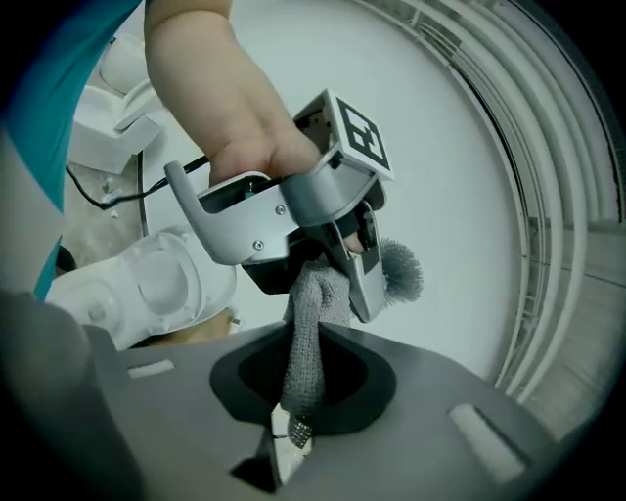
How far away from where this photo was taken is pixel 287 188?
9.1cm

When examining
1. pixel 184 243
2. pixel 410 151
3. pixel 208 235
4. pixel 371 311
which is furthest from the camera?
pixel 410 151

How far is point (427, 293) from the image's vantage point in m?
0.61

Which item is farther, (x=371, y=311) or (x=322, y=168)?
(x=371, y=311)

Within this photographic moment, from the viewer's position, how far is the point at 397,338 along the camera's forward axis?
2.160ft

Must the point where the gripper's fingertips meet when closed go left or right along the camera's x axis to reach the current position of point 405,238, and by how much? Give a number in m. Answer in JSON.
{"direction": "right", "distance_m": 0.440}

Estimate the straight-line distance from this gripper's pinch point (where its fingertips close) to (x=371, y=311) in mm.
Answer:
66

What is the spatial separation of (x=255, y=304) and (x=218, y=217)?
0.73 m

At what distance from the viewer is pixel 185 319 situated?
1.172 ft

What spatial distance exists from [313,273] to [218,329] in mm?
766

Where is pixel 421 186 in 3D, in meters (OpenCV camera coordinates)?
(0.512, -0.277, 0.559)

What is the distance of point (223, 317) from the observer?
0.65m

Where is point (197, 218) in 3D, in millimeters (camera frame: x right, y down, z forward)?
(-67, -16, 74)

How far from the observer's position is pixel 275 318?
71.1 cm

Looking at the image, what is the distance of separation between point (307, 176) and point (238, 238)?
5.7cm

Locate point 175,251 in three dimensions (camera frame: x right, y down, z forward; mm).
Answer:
(-380, 15, 334)

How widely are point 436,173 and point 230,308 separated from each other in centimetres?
125.9

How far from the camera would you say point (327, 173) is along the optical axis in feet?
0.27

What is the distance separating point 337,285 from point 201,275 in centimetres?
42.7

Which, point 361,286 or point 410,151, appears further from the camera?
point 410,151

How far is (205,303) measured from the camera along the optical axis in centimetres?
40.4

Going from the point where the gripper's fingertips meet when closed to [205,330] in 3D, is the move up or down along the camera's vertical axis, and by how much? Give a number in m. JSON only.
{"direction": "down", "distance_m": 0.313}

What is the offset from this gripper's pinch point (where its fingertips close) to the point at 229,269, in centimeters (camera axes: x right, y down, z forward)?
(-24.2, 1.9, 31.7)

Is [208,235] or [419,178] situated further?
[419,178]

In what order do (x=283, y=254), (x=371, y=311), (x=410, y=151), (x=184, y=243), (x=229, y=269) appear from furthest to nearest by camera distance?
(x=410, y=151) > (x=229, y=269) > (x=184, y=243) > (x=371, y=311) > (x=283, y=254)

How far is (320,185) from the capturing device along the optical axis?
8.5cm

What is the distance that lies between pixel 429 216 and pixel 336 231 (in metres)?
0.72
